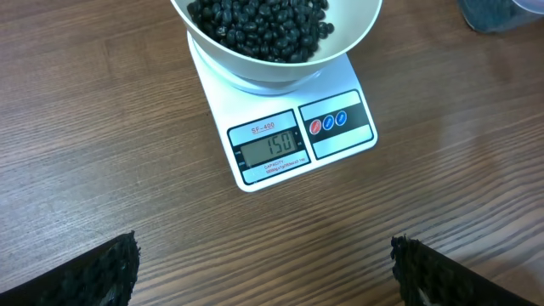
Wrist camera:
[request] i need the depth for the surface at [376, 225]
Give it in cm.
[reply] 28.2 cm
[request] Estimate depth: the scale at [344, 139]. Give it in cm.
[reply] 27.5 cm
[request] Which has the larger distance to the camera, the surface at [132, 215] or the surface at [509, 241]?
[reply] The surface at [509, 241]
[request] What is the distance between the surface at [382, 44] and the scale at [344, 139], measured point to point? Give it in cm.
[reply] 13.9 cm
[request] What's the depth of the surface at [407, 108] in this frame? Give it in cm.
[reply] 31.4 cm
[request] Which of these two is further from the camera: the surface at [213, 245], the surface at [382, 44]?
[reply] The surface at [382, 44]
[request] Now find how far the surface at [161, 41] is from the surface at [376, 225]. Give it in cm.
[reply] 29.2 cm
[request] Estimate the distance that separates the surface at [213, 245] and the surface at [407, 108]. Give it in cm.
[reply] 25.7 cm
